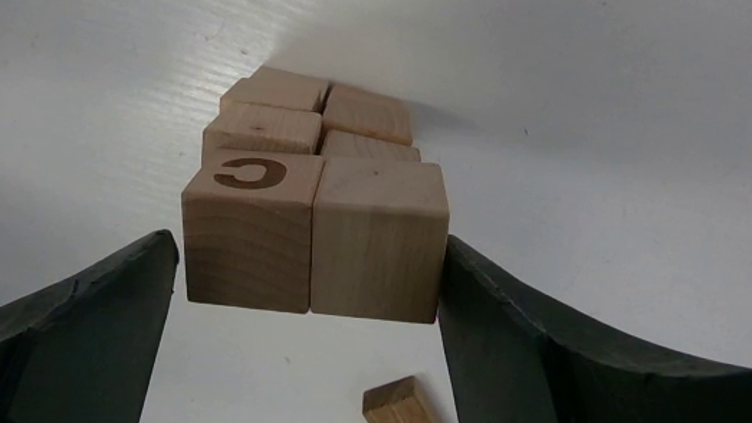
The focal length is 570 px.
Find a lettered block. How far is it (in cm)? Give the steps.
Location: (248, 128)
Edges: (204, 134), (320, 124)
Span in pixels = √((320 − 204)² + (134 − 124)²) = 116 px
Physical span ≈ 3.5 cm
Depth = focal length × physical span ÷ span in pixels = 570 × 3.5 ÷ 116 = 17.2 cm
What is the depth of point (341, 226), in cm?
13.1
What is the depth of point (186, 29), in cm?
23.2
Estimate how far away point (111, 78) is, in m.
0.24
